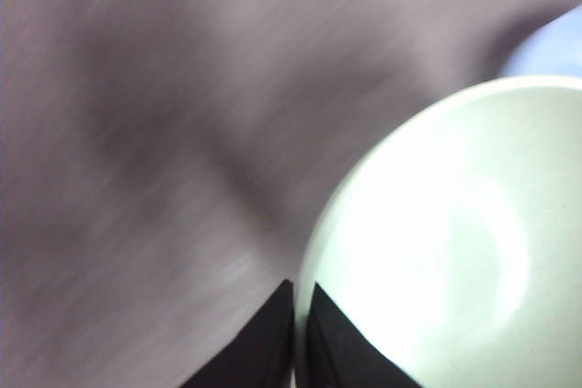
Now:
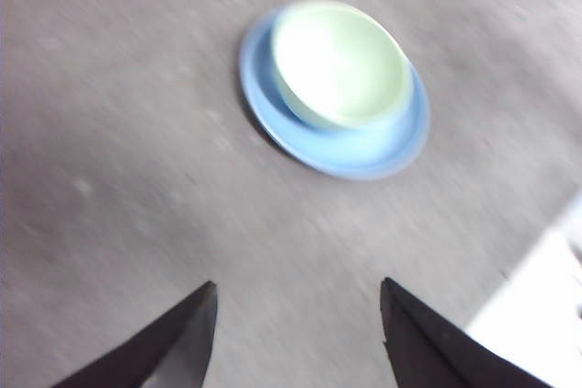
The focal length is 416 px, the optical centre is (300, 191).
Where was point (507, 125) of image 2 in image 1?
out of view
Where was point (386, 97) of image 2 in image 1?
out of view
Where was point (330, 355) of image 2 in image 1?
out of view
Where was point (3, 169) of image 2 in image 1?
[129, 235]
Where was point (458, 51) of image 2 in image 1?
out of view
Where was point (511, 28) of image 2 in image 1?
out of view
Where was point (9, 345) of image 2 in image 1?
out of view
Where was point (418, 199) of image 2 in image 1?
out of view
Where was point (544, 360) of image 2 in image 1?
out of view
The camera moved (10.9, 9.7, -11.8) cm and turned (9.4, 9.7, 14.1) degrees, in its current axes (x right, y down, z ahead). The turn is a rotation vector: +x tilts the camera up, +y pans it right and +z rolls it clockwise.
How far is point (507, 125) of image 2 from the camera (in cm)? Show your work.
In image 1: out of view, so can't triangulate
Estimated depth ≈ 53.0 cm
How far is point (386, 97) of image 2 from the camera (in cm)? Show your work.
In image 1: out of view, so can't triangulate
Estimated depth ≈ 41.7 cm
